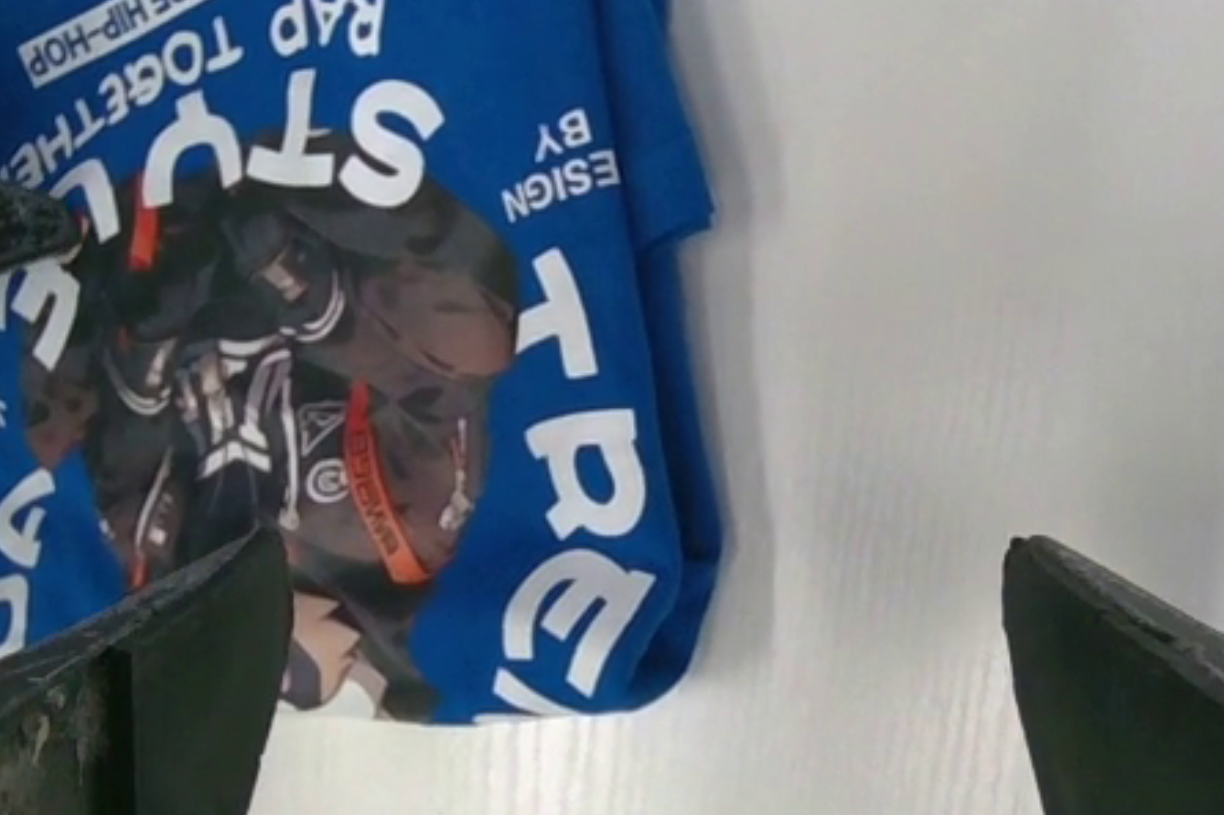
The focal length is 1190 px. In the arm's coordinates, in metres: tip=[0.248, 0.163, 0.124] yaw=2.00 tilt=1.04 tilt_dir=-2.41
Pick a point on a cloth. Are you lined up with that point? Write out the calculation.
Cloth: pixel (292, 37)
Where the gripper would land, going straight down: (898, 545)
Offset right in the picture ≈ -0.141 m
Offset up in the picture ≈ 0.124 m
Picture right, in the arm's axes = (cos(yaw), sin(yaw)) = (cos(2.00), sin(2.00)) = (-0.416, 0.909)
Picture up, in the arm's axes = (-sin(yaw), cos(yaw)) = (-0.909, -0.416)
Move = offset right * picture right + offset up * picture up = -0.141 * (-0.416, 0.909) + 0.124 * (-0.909, -0.416) = (-0.054, -0.180) m
Target = tip + move = (0.248, 0.163) + (-0.054, -0.180) = (0.194, -0.017) m
Distance to move = sqrt((-0.054)^2 + (-0.180)^2) = 0.188 m
Lined up (within 0.02 m)? 0.188 >= 0.02, so no
